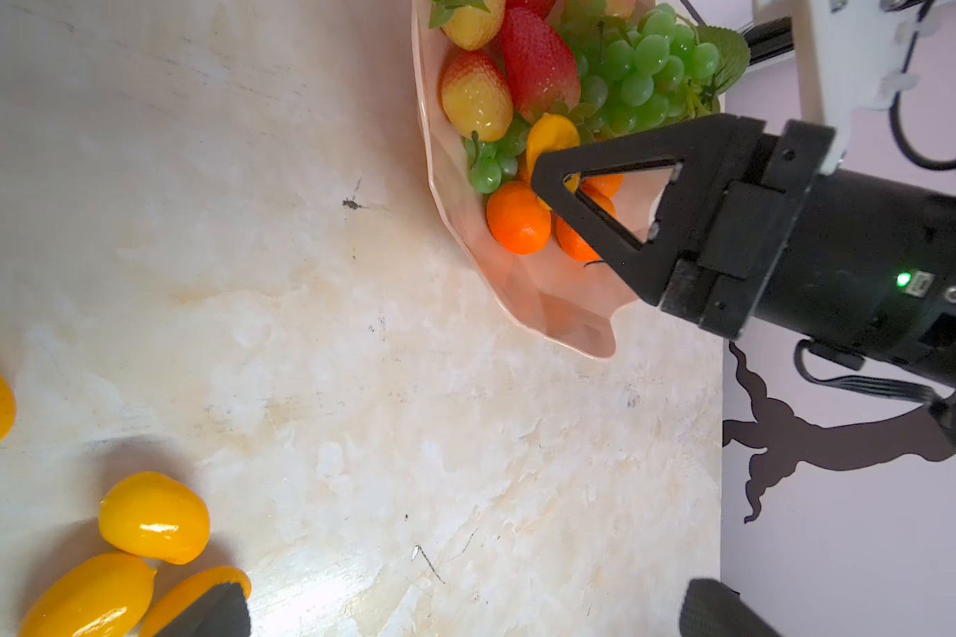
Need depth of the strawberry at <539, 58> from the camera.
A: 106.0 cm
B: 224.4 cm
C: 50.0 cm
D: 23.6 cm
Answer: D: 23.6 cm
For a two-finger grasp, how wide is the strawberry at <539, 58>?
A: 2.3 cm
B: 3.5 cm
C: 1.0 cm
D: 1.5 cm
Answer: B: 3.5 cm
How far off is the fruit bowl at <561, 296> from the strawberry at <539, 58>?
A: 27.0 cm
B: 56.9 cm
C: 120.2 cm
D: 12.8 cm
Answer: D: 12.8 cm
